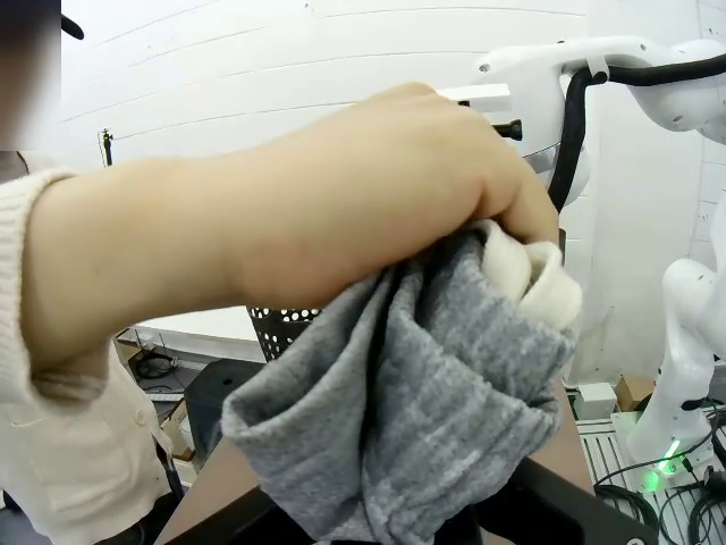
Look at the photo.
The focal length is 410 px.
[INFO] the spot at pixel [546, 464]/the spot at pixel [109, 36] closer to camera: The spot at pixel [546, 464].
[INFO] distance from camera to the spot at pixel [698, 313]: 50 cm.
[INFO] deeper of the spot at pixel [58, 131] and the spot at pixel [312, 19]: The spot at pixel [58, 131].
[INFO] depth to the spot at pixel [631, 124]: 137 cm.
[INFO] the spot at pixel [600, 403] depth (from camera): 142 cm.
